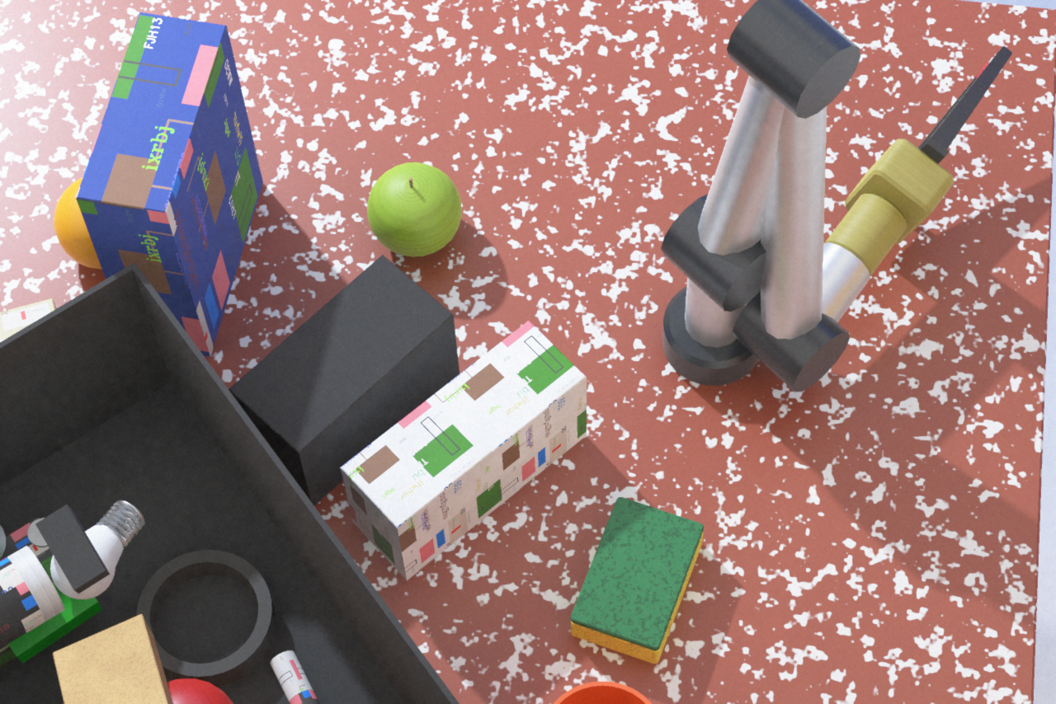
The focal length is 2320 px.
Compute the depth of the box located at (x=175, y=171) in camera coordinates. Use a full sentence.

The distance between the lens and the box located at (x=175, y=171) is 158 centimeters.

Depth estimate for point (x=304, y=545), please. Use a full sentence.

The distance between the camera and point (x=304, y=545) comes out to 161 centimeters.

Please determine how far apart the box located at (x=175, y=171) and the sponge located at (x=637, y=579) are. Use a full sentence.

The straight-line distance between the box located at (x=175, y=171) and the sponge located at (x=637, y=579) is 43 centimeters.

